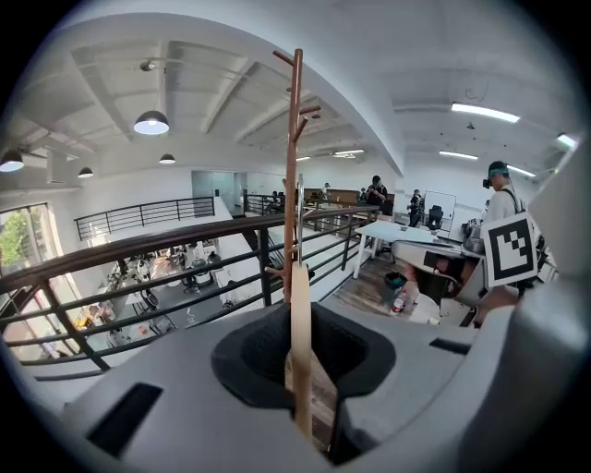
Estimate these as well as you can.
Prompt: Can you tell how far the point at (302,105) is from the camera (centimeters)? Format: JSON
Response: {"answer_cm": 286.9}

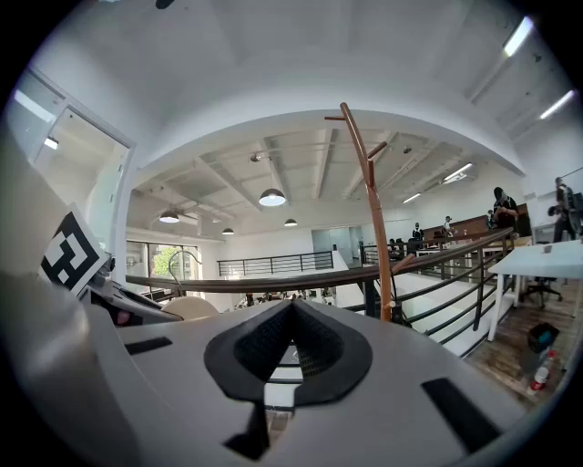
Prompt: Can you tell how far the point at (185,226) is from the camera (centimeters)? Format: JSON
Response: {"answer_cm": 410.9}

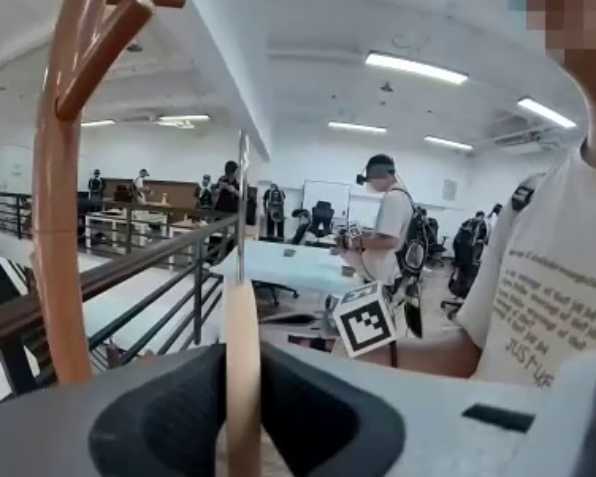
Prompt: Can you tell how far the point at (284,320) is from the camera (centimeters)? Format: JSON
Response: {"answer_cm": 36.8}

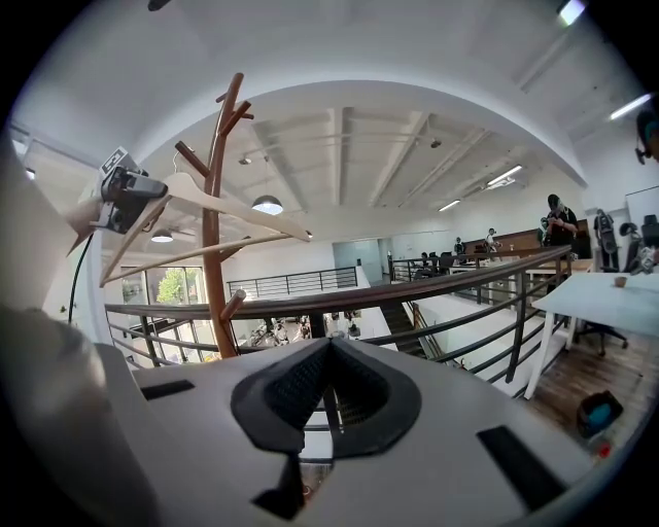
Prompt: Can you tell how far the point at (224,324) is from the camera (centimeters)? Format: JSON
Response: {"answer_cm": 23.0}

